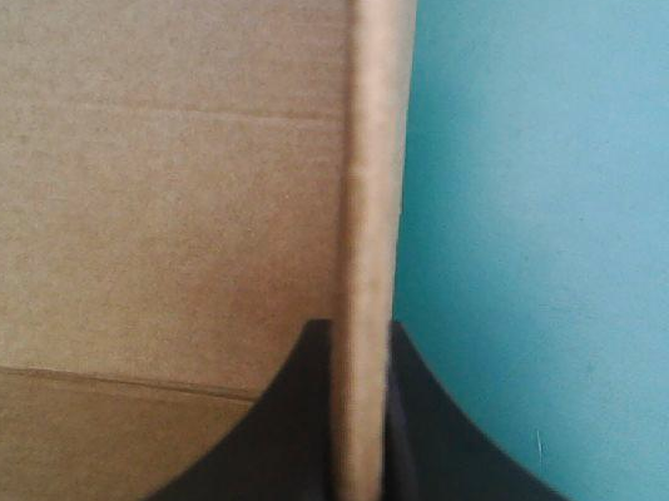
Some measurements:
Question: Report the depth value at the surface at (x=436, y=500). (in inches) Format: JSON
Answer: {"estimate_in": 2.6}

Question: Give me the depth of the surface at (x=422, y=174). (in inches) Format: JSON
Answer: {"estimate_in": 10.9}

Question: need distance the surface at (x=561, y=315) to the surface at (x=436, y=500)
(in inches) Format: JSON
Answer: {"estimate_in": 8.4}

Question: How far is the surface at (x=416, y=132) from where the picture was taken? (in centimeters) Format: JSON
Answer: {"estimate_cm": 27.8}

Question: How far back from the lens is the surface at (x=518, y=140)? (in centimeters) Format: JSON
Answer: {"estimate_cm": 26.8}

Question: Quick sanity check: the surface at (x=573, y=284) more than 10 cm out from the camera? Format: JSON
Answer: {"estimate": true}

